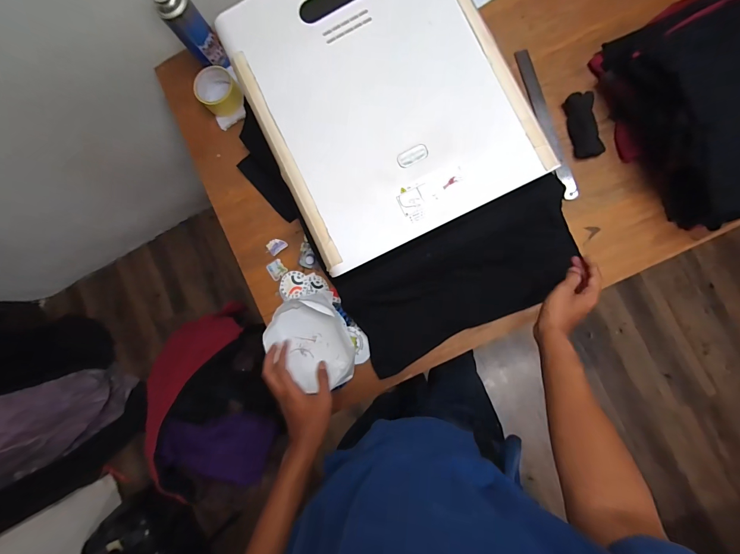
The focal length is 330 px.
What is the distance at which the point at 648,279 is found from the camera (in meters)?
1.351

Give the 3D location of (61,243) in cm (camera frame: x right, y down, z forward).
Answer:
(-112.5, -12.3, 121.0)

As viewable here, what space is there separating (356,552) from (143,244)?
181.9 cm

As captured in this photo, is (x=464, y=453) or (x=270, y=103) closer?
(x=464, y=453)

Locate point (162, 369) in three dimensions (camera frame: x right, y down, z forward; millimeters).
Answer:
(-587, 262, 939)

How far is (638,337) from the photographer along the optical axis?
1.349 m

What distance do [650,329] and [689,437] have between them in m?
0.458

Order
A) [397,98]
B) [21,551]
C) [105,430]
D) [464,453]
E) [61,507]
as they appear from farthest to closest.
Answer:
1. [105,430]
2. [61,507]
3. [21,551]
4. [397,98]
5. [464,453]

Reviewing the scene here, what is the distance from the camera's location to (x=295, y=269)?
720 millimetres

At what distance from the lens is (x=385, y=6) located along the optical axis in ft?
1.797

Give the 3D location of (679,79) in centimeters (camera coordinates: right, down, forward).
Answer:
(47.1, -30.0, 50.4)

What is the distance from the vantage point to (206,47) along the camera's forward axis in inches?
27.45

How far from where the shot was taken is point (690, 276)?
1.342 metres

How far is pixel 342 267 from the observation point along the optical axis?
0.548m

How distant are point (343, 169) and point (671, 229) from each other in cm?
63.2

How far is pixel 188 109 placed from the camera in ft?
2.523

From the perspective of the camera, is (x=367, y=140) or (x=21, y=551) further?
(x=21, y=551)

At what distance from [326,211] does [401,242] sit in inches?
5.31

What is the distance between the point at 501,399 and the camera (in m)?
1.395

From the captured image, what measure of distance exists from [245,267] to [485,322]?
1.717ft

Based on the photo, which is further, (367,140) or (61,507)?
(61,507)

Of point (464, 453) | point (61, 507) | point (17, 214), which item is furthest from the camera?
point (61, 507)

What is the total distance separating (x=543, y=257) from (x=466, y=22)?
43.1 cm
